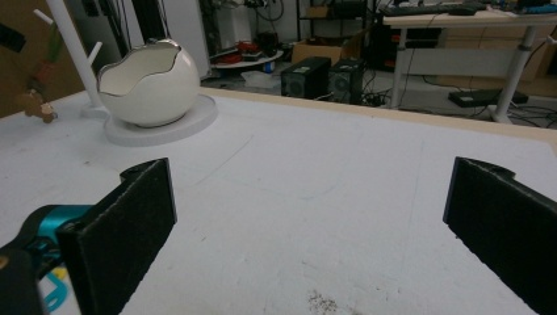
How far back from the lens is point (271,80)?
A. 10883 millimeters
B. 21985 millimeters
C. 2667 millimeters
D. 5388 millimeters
C.

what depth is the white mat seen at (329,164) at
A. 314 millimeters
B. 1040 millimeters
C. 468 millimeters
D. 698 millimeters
A.

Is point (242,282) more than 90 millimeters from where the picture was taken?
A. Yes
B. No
A.

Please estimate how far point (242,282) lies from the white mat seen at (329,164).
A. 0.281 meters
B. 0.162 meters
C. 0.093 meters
B.

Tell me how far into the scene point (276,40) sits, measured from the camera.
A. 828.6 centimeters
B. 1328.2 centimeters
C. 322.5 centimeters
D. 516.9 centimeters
C.

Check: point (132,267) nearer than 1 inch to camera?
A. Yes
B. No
B.

